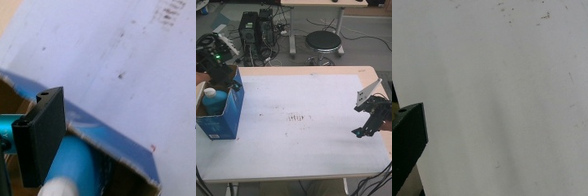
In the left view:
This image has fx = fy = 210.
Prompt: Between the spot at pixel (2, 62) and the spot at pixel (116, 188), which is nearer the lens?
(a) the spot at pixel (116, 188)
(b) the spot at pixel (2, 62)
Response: a

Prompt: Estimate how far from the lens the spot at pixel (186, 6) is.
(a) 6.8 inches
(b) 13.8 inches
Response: b

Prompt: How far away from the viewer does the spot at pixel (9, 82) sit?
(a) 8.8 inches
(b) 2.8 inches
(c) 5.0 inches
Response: a

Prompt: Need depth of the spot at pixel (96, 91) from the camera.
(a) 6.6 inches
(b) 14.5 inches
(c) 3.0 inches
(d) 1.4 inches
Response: b

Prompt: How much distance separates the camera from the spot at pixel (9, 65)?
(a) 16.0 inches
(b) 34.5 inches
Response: a

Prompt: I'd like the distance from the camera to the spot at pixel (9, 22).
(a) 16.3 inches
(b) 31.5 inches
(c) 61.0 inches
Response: a

